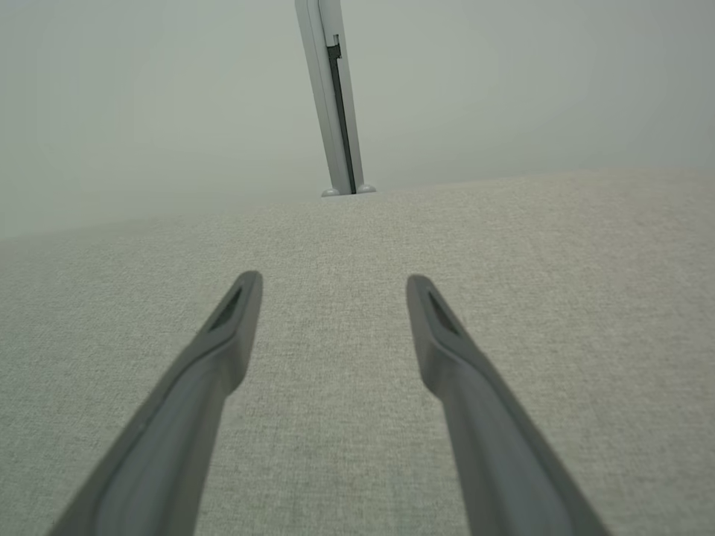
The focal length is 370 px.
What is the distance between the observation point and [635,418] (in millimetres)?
176

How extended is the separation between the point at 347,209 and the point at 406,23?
1.194ft

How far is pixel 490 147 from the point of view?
0.655 meters

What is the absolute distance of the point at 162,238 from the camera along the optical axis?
39.8 centimetres

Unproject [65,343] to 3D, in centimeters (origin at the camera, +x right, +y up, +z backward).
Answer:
(-22.5, -5.8, -26.6)

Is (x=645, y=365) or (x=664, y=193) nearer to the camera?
(x=645, y=365)

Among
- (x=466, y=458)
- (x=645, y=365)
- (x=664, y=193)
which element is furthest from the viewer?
(x=664, y=193)

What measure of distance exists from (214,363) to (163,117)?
0.748 m

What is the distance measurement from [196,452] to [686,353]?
248mm

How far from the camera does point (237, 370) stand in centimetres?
8.4

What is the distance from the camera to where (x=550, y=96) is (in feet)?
1.961

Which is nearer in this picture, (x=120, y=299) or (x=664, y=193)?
(x=120, y=299)

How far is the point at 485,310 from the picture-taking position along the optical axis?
24.0 cm

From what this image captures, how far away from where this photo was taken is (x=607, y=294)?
0.240 metres

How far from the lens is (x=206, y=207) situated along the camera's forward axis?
771 millimetres

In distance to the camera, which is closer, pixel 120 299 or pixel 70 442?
pixel 70 442

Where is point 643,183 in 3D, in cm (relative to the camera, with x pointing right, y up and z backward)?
(27.5, 8.2, -35.7)

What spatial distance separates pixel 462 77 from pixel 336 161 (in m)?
0.257

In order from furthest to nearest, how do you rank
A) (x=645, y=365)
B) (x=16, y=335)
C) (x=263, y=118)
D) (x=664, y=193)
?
(x=263, y=118) → (x=664, y=193) → (x=16, y=335) → (x=645, y=365)

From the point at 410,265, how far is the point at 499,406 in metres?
0.222

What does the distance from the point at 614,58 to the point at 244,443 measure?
71.4 cm

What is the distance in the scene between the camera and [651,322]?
21.8 centimetres

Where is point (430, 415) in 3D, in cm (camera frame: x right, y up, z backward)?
(3.7, -7.5, -18.8)
